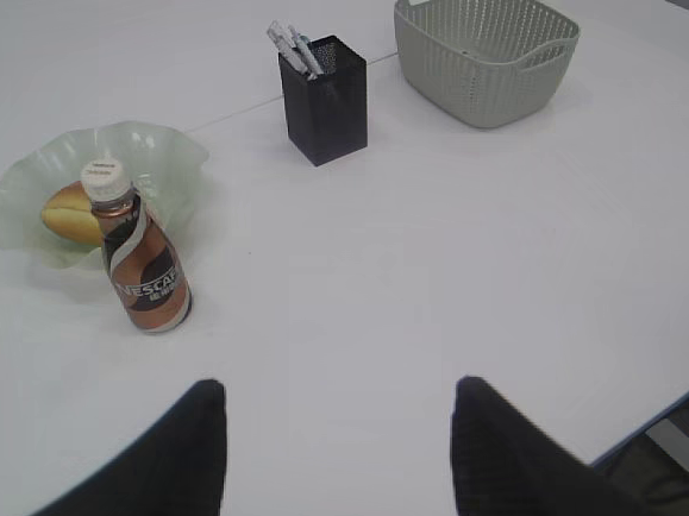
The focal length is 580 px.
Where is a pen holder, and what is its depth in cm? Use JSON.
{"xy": [325, 106], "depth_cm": 62.3}
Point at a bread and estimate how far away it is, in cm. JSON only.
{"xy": [67, 214], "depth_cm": 56.4}
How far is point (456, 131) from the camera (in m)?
0.699
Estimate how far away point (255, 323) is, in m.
0.525
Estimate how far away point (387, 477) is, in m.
0.425
